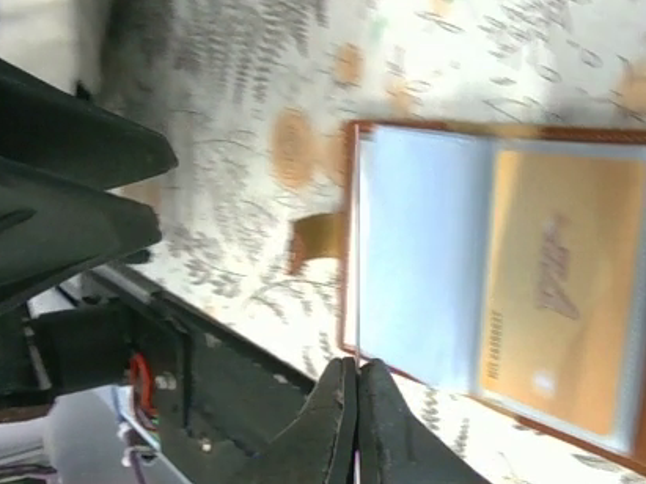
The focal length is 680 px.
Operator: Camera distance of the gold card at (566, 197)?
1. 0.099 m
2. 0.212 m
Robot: 2
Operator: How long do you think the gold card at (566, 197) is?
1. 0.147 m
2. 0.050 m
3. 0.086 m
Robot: 3
